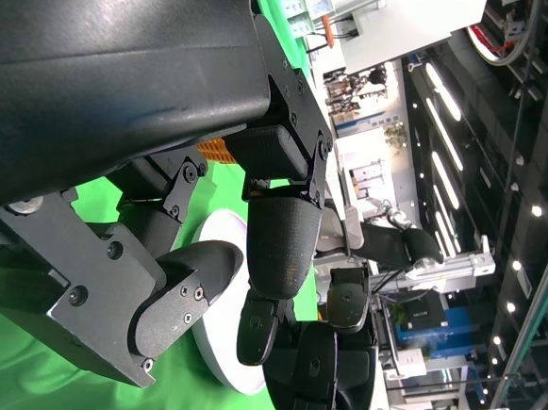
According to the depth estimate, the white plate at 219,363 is 0.32 m from the camera.
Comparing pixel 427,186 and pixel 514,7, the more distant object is pixel 427,186.
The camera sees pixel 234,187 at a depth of 0.52 m.
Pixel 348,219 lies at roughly 1.99 m from the camera.
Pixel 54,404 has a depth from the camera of 0.21 m.
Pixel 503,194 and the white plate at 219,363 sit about 5.77 m from each other.
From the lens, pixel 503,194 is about 5.08 m away.
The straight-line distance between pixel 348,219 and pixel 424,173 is 4.15 m.
